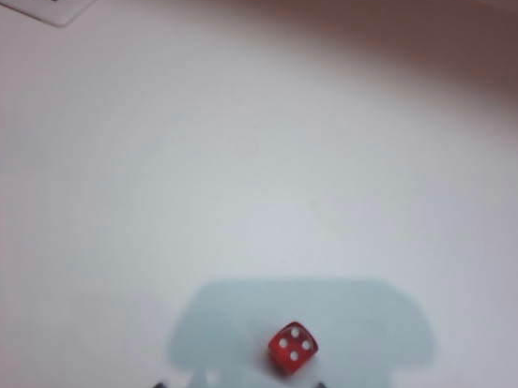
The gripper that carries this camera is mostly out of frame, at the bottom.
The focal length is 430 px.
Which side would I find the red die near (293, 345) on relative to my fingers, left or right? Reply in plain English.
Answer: Aligning the TCP with the red die near (293, 345) requires a shift to the right.
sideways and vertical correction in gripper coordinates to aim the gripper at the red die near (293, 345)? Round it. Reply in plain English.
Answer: The sideways and vertical offset from the gripper's axis to the red die near (293, 345) is 0.01 metres right and 0.02 metres down.
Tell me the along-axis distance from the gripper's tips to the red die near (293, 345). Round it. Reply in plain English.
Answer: Depth-wise, along the approach, the red die near (293, 345) lies in front of the fingers by 0.03 metres.
